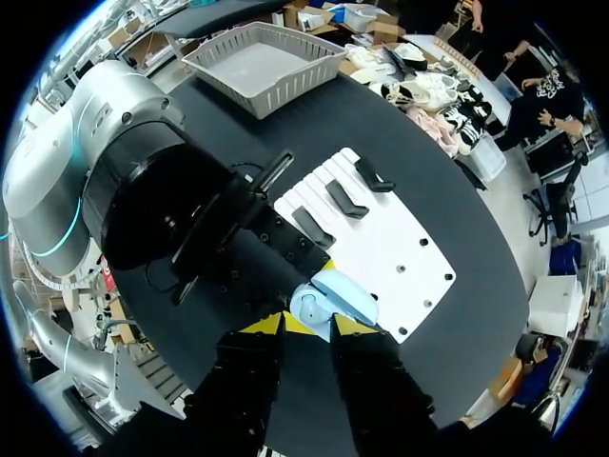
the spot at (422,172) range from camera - 0.314 m.
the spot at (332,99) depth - 0.333 m.
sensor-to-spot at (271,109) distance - 0.314 m.
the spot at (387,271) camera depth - 0.283 m.
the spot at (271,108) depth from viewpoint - 0.311 m.
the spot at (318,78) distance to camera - 0.312 m.
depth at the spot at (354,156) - 0.304 m.
